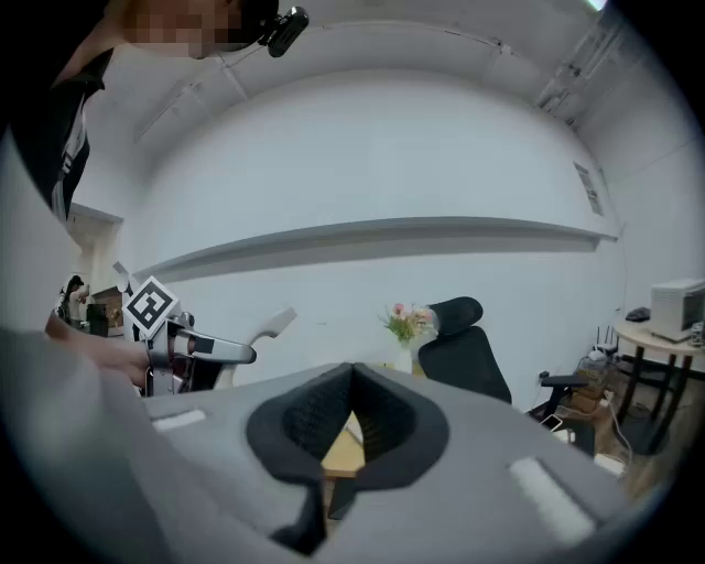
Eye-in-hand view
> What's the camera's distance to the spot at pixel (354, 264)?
Relative to the camera, the spot at pixel (354, 264) sits at a depth of 0.948 m.
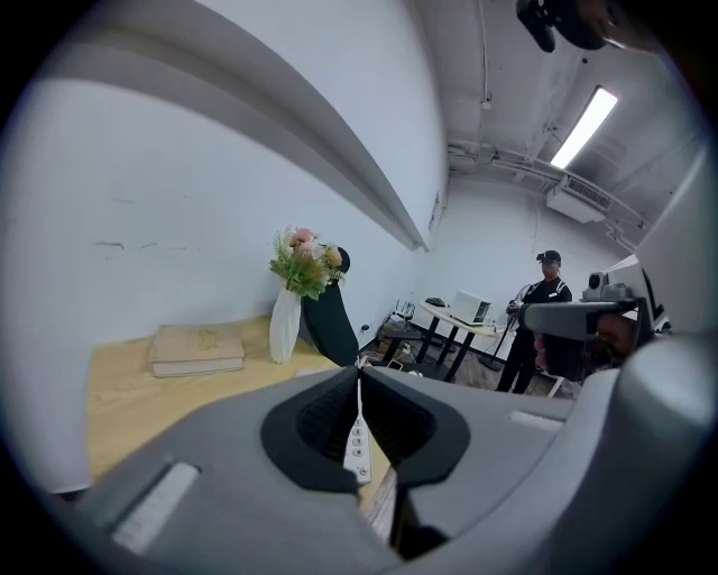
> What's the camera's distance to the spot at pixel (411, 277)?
Relative to the camera, the spot at pixel (411, 277) sits at a depth of 3.033 m.
